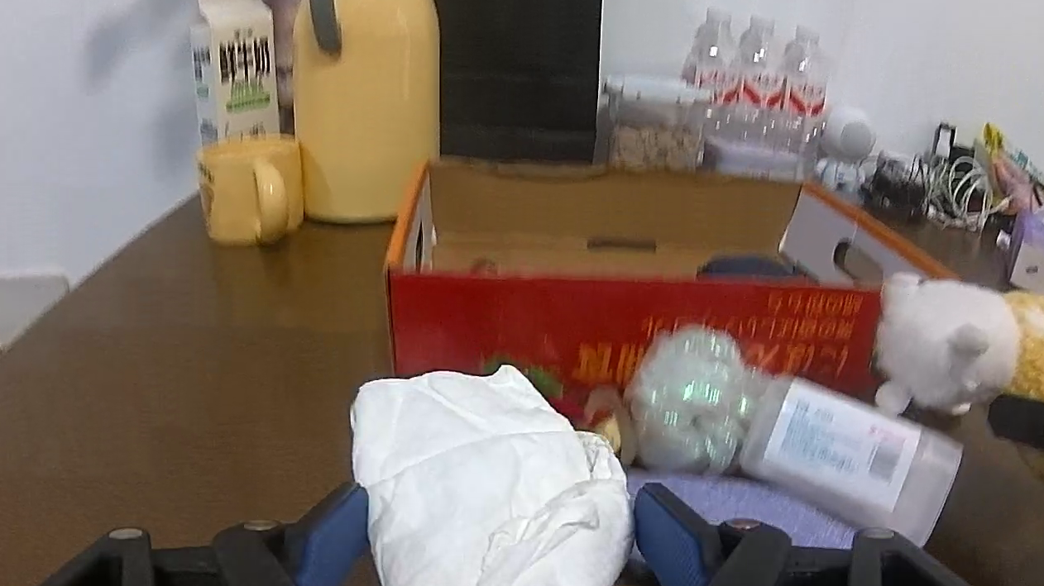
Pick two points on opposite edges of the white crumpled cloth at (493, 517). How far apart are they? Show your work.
Physical size ≈ 6.2 cm
Endpoints: (368, 527), (631, 508)
Size in the image = √((631 - 368)² + (527 - 508)²) = 264 px
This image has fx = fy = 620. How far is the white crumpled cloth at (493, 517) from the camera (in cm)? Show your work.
Depth = focal length × physical size / size in the image = 620 × 6.2 / 264 = 14.6 cm
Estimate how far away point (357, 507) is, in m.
0.137
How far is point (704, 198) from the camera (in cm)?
48.0
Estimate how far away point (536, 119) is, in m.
0.634
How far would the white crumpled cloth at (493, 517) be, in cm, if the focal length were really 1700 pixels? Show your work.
Depth = focal length × physical size / size in the image = 1700 × 6.2 / 264 = 39.9 cm
